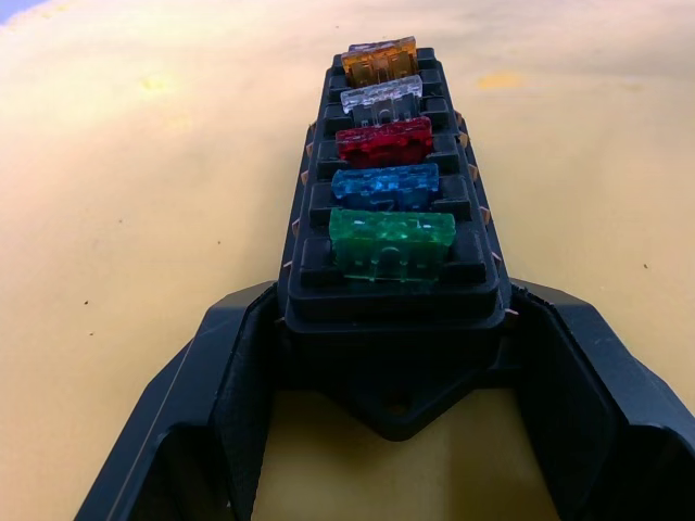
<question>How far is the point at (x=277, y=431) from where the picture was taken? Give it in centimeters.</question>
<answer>The camera sees the point at (x=277, y=431) at a depth of 8.5 cm.</answer>
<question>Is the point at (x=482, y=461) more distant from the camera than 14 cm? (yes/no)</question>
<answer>No</answer>
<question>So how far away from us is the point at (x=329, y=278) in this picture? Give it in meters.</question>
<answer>Measured from the camera, the point at (x=329, y=278) is 0.075 m away.</answer>
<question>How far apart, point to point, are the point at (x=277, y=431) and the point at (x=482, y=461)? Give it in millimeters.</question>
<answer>The estimated distance from the point at (x=482, y=461) to the point at (x=277, y=431) is 40 mm.</answer>
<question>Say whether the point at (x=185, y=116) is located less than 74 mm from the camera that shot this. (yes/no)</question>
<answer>No</answer>
